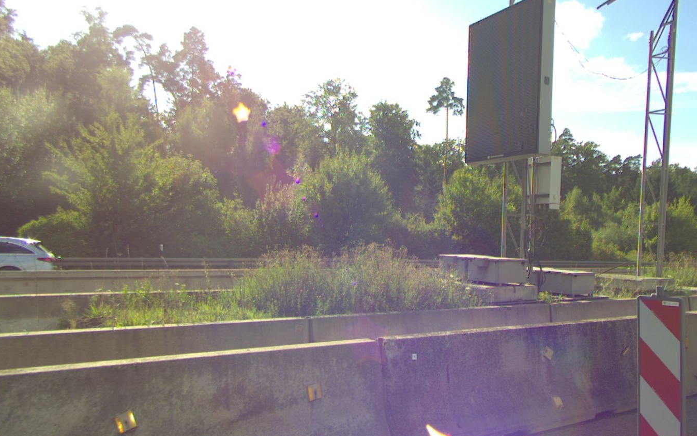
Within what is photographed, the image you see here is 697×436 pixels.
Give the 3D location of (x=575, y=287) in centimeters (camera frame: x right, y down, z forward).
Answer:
(337, 100, 758)

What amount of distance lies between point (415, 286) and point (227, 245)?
22.1m

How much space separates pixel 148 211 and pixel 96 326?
22802mm

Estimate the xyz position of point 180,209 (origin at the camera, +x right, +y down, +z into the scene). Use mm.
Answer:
(-8427, -394, 25449)

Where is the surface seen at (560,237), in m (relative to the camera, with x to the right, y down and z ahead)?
(16.66, 1.53, 40.37)

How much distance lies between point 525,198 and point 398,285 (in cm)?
338

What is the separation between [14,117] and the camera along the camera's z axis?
37230 mm

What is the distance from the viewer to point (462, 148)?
799cm

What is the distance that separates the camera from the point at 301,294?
5690 mm

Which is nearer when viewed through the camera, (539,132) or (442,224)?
(539,132)

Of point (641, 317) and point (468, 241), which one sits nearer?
point (641, 317)

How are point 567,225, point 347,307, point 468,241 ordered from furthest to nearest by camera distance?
point 567,225 > point 468,241 > point 347,307

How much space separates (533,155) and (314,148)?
191 feet

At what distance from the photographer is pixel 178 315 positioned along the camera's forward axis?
4513 millimetres

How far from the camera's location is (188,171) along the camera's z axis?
94.0 ft

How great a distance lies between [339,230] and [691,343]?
25.8m

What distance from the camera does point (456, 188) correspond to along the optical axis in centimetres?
3805

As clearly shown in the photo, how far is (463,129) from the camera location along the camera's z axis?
26.0ft

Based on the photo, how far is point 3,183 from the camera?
33.9 m

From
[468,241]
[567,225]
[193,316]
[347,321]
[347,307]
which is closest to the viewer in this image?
[193,316]

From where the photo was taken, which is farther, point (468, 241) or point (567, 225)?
point (567, 225)

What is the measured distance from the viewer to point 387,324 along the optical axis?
526 cm

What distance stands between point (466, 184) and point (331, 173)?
1091cm
